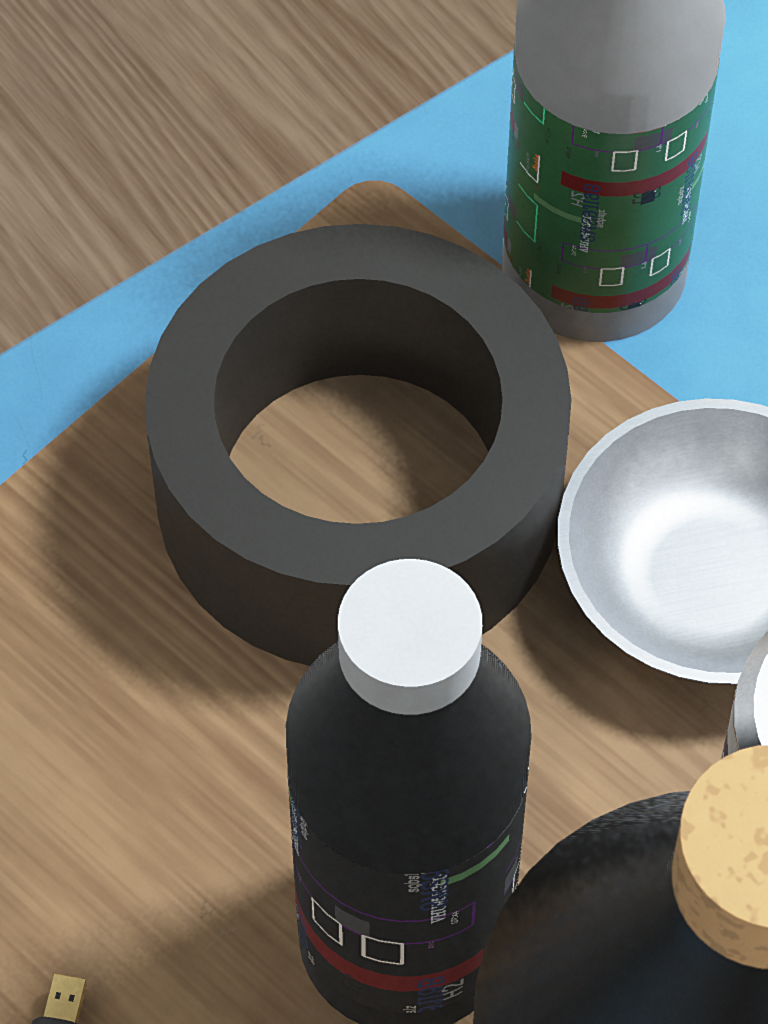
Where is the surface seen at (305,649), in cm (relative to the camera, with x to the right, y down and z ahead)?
(-2.1, 3.6, 81.2)

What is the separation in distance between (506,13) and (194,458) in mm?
1375

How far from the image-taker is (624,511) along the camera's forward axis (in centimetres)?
83.4

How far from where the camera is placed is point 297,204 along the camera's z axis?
89.6cm

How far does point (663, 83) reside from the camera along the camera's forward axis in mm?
773

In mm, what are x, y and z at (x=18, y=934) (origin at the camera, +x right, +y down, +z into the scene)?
(-93, 108, 781)

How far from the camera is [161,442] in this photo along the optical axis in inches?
31.44

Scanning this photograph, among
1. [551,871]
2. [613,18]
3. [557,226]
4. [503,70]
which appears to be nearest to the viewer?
[551,871]

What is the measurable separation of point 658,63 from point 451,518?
0.127 meters

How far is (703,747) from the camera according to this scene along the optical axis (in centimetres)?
80.8

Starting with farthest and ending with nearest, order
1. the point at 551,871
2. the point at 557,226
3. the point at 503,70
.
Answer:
the point at 503,70
the point at 557,226
the point at 551,871

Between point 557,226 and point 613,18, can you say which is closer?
point 613,18

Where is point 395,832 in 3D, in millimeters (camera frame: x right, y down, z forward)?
(2, 70, 664)

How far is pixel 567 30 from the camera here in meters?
0.768

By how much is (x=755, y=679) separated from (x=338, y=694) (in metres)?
0.096

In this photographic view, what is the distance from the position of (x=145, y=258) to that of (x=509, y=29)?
311mm

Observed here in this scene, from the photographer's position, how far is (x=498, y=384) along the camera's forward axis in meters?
0.813

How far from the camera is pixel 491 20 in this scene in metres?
2.121

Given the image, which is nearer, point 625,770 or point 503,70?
point 625,770

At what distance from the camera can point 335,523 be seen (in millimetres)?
786

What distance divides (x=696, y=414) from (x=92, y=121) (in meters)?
1.299

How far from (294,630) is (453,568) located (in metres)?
0.050
